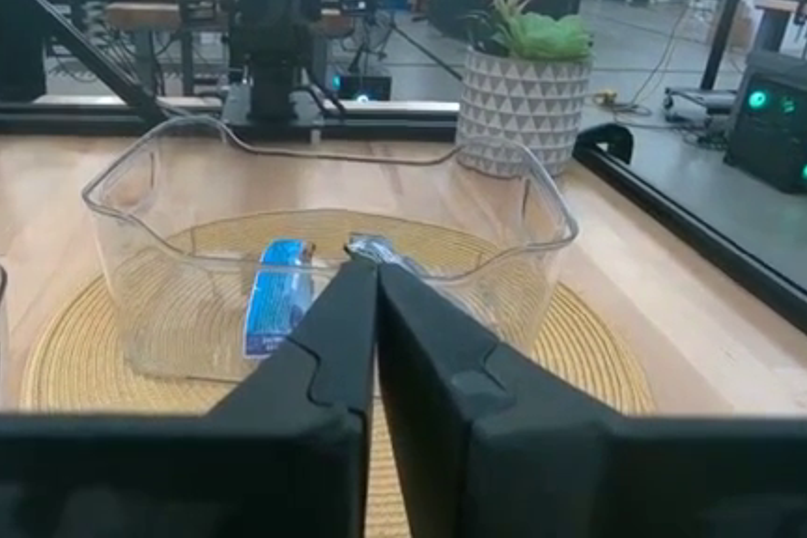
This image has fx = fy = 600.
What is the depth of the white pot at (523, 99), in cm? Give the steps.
Physical size ≈ 12.4 cm
Edge pixels: (461, 109), (580, 123)
Apparent size = sqrt((580 - 461)^2 + (123 - 109)^2) = 120 px
Depth = focal length * physical size / apparent size = 600 * 12.4 / 120 = 62.0 cm
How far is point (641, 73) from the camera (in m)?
4.46
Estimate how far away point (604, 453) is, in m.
0.04
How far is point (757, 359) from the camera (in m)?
0.38
